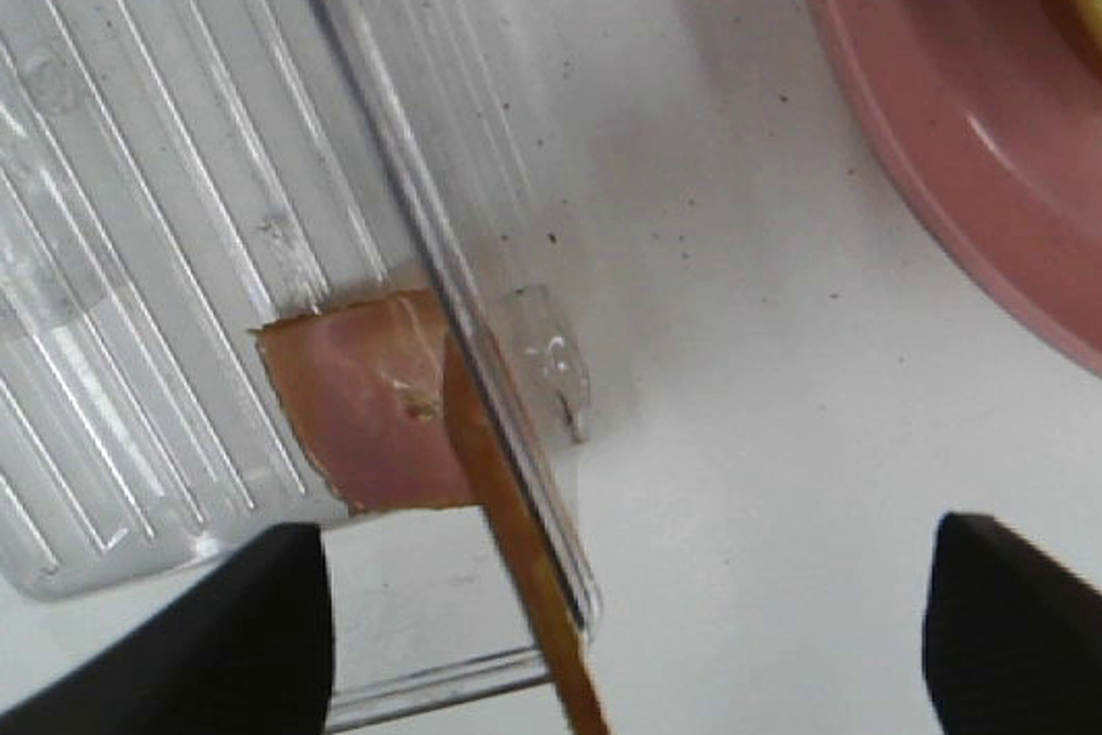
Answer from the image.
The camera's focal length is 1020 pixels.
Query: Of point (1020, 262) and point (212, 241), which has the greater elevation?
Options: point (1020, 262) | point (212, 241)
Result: point (1020, 262)
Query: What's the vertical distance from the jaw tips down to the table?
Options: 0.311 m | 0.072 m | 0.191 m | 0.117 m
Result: 0.072 m
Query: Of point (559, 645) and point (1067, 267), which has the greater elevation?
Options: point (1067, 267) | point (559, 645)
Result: point (559, 645)
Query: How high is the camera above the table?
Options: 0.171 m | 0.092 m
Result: 0.171 m
